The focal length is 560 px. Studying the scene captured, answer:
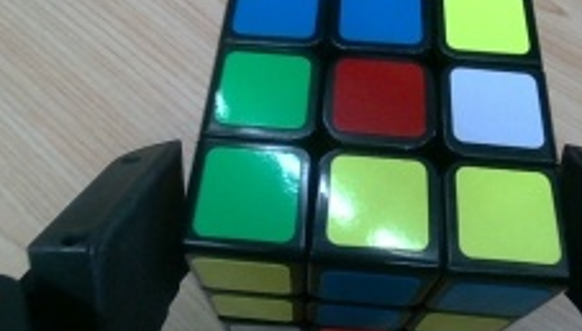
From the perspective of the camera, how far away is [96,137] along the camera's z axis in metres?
0.152

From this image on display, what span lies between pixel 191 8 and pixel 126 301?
0.121 metres

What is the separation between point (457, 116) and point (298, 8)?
3.0 cm

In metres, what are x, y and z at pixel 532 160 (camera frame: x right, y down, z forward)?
(0.033, -0.001, 0.074)

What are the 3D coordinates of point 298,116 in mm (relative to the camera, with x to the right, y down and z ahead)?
(1, -7, 78)

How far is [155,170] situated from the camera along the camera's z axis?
0.083 metres

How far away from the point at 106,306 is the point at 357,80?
1.78 inches

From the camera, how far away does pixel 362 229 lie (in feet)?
0.231

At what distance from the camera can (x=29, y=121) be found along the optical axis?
0.507 feet

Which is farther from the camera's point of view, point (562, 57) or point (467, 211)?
point (562, 57)

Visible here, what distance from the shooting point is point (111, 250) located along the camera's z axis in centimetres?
6.9

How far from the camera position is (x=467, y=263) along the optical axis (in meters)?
0.068

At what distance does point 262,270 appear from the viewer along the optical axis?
0.073 m

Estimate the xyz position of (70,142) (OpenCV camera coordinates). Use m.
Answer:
(-0.059, -0.006, 0.151)

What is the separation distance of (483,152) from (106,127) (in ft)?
0.360

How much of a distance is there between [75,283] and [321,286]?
0.125 ft

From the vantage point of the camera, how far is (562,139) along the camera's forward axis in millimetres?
149

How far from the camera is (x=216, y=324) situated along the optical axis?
12.7 cm

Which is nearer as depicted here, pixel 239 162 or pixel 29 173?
pixel 239 162

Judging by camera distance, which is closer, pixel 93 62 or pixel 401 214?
pixel 401 214

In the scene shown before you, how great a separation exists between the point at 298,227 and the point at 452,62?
0.034 meters
